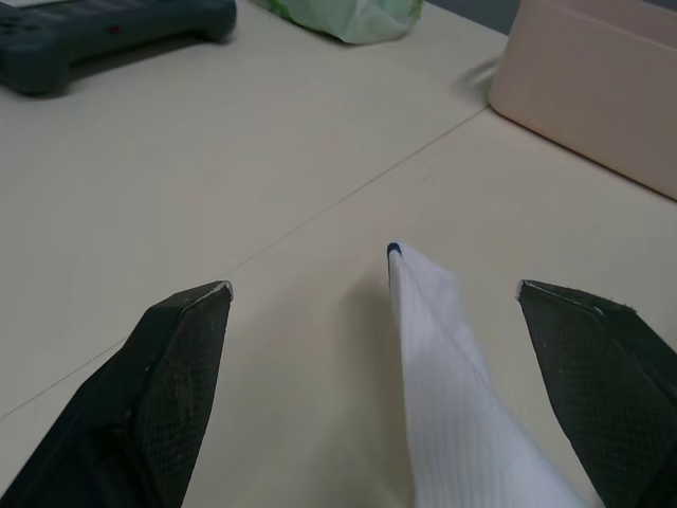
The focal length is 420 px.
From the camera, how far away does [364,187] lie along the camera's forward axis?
11.25 inches

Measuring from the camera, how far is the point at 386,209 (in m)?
0.272

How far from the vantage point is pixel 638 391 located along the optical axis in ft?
0.203

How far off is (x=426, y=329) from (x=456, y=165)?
0.217 metres

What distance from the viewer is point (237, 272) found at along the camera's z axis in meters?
0.217

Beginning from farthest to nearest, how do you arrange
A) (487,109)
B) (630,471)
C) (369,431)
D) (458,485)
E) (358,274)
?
(487,109) → (358,274) → (369,431) → (458,485) → (630,471)

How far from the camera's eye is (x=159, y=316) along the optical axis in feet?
0.238

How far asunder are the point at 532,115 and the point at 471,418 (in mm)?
339

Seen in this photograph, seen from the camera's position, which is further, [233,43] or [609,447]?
[233,43]

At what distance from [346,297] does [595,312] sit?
0.480 ft

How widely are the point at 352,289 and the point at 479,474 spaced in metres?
0.115

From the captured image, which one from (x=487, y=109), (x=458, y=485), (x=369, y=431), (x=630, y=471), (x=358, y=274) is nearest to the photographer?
(x=630, y=471)

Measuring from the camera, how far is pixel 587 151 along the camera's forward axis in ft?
1.210

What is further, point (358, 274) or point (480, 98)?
point (480, 98)

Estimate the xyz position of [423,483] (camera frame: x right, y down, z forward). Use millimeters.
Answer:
(24, 65, 117)

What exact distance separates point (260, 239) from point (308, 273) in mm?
36

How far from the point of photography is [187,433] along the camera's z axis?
7.1 cm

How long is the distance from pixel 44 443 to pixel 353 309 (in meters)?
0.161

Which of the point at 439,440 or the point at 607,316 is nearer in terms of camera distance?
the point at 607,316

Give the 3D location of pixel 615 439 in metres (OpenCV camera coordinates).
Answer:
(0.045, 0.031, 0.067)

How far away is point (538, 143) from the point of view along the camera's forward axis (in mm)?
383

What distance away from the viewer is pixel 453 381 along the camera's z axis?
5.16 inches

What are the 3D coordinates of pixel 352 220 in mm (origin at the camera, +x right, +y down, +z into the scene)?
(10, -18, 259)
